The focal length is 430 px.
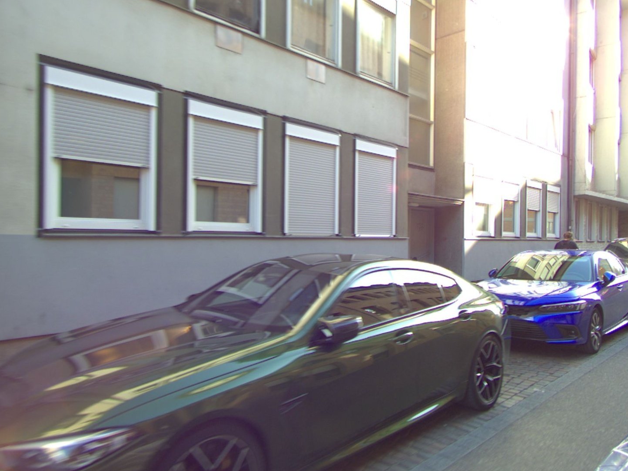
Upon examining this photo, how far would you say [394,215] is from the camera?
27.4ft

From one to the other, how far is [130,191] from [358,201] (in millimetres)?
3977

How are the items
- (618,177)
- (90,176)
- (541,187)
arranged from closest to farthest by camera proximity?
(90,176) < (541,187) < (618,177)

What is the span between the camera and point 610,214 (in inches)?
766

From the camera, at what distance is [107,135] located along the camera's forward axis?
4.59 metres

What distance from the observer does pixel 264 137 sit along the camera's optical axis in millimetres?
6119

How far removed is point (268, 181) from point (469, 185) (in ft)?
19.6

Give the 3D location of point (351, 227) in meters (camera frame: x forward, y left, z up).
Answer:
(7.45, -0.62, 0.14)

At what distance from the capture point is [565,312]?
6.09 m

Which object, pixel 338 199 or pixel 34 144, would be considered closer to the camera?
pixel 34 144

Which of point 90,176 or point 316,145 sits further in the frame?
point 316,145

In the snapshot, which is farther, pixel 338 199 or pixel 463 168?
pixel 463 168

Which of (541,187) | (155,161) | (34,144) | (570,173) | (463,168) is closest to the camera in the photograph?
(34,144)

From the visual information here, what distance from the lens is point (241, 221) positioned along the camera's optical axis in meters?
5.99

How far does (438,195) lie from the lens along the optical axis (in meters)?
9.44

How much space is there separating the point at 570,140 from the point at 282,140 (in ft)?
41.8

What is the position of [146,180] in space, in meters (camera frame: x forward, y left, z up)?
(4.98, 2.00, 0.63)

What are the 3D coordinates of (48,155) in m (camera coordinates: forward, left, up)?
(4.20, 2.71, 0.79)

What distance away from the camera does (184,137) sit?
5198 millimetres

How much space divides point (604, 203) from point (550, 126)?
6840 mm

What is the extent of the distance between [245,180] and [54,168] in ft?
7.88

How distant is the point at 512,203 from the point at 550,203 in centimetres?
198

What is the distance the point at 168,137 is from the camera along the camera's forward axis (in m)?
5.10
